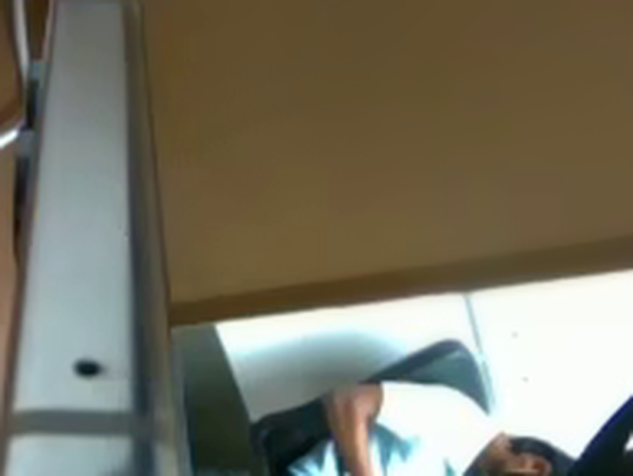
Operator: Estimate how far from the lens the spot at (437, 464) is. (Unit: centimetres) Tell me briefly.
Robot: 269.3 cm, roughly.
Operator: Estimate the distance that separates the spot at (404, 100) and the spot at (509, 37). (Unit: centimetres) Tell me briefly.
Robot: Estimated: 9.7 cm.
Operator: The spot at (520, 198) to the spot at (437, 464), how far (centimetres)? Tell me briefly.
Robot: Around 180.6 cm, point to point.
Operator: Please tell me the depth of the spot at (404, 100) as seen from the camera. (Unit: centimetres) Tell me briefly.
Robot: Close to 94.7 cm.
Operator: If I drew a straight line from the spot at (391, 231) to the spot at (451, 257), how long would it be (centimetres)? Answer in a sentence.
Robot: I get 5.8 cm.
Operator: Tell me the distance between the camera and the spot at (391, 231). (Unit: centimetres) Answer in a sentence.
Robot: Its depth is about 101.3 cm.
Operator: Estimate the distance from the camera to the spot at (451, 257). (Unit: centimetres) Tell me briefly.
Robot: Estimated at 101.9 cm.
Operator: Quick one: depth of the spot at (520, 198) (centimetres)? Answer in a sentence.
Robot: The camera is 98.6 cm from the spot at (520, 198).
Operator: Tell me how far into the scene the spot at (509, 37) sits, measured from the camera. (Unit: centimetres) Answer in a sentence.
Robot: Its depth is about 91.7 cm.
